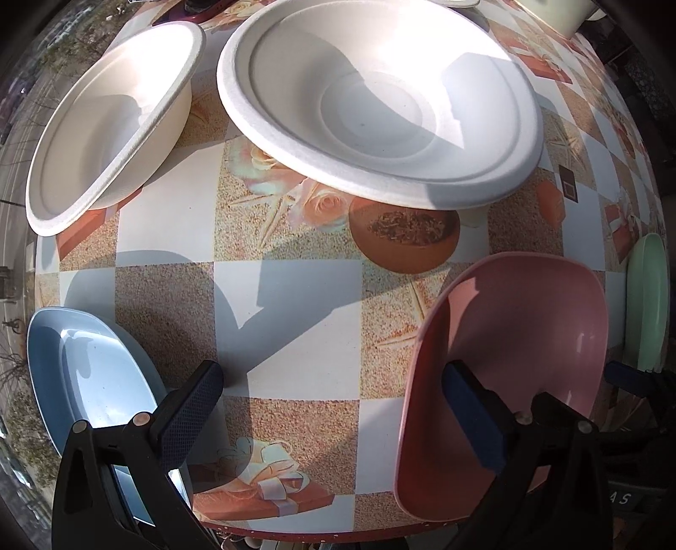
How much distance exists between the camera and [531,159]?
7.4cm

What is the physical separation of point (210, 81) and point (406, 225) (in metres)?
0.150

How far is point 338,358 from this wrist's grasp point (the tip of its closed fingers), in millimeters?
13

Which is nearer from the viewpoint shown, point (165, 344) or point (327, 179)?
point (327, 179)

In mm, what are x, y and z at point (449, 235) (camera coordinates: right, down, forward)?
(59, -26, 119)

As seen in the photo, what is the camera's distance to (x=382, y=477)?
0.394 feet

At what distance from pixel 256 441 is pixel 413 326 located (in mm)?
101

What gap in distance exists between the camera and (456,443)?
11.7 centimetres

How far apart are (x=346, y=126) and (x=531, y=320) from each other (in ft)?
0.487

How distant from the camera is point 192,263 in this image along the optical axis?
114 mm

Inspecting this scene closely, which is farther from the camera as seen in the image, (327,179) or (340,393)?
(340,393)

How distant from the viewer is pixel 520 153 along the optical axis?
7.7cm

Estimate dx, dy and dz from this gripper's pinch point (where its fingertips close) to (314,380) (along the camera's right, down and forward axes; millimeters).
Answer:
(-8, 9, -13)

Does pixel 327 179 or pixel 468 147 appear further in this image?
pixel 468 147

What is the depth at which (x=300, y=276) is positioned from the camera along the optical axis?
117 mm

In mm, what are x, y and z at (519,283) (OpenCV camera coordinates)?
(102, -2, 115)

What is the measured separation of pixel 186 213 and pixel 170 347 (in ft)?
0.229

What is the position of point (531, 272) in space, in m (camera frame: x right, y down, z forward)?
(0.111, -0.009, 0.113)

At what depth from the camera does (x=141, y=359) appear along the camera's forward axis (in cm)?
9.9

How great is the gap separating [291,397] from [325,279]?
5.9 cm

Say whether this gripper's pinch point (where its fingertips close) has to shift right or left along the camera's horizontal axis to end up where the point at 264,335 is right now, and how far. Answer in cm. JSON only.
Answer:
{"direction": "left", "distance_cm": 3.1}

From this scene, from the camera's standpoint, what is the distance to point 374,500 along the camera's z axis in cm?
12.0

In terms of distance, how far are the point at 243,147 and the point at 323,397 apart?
0.131 metres

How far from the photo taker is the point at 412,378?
0.107 meters

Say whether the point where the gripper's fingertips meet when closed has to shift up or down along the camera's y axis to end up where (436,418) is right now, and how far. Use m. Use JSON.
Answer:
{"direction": "down", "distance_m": 0.033}
